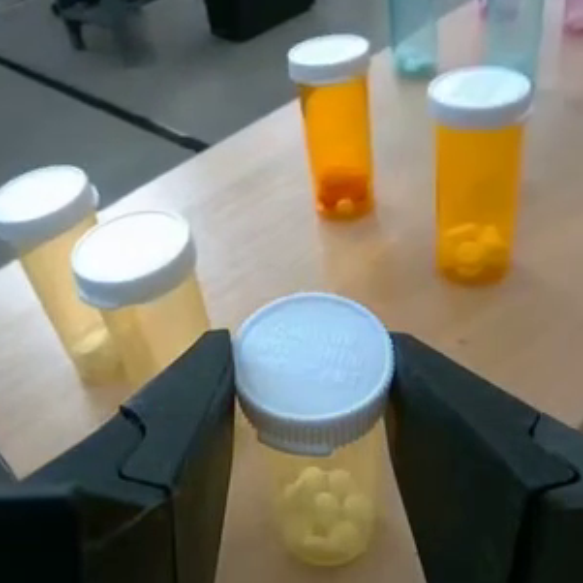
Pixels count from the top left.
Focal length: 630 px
Query: What is the Euclidean distance between the white cap at [316, 349] and the yellow medicine bottle at [479, 95]?
Result: approx. 9.6 cm
Query: Could you check which is nearer to the camera, the yellow medicine bottle at [479, 95] or the white cap at [316, 349]?
Result: the white cap
Query: Estimate the yellow medicine bottle at [479, 95]'s real width, not how big it looks in the image.
Result: approx. 2.3 cm
Query: What length does the yellow medicine bottle at [479, 95] have?
Result: approx. 6.4 cm
